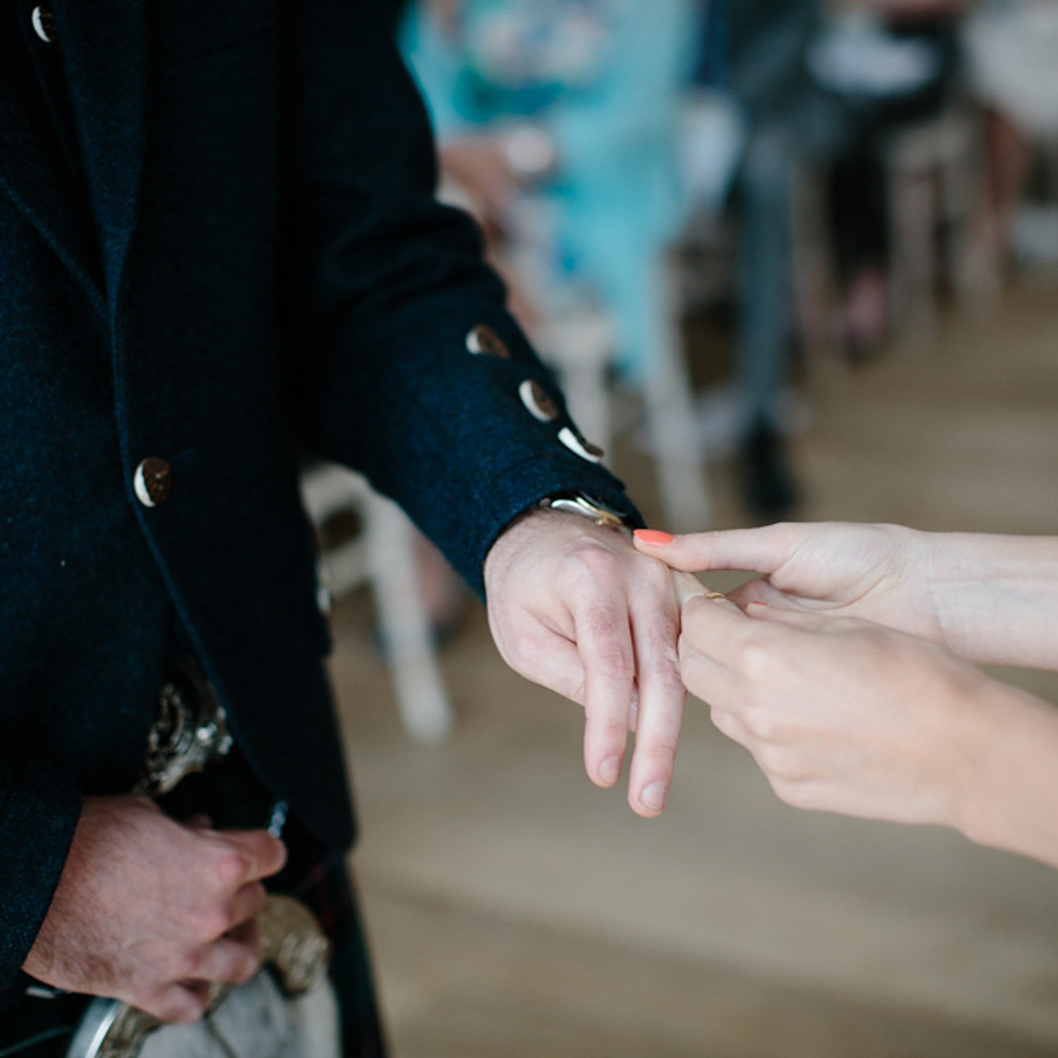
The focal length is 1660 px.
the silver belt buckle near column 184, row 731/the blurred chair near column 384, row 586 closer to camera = The silver belt buckle
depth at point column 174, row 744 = 0.95 m
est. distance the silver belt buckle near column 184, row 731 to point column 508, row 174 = 1.62 m
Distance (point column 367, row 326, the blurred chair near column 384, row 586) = 1.25 m
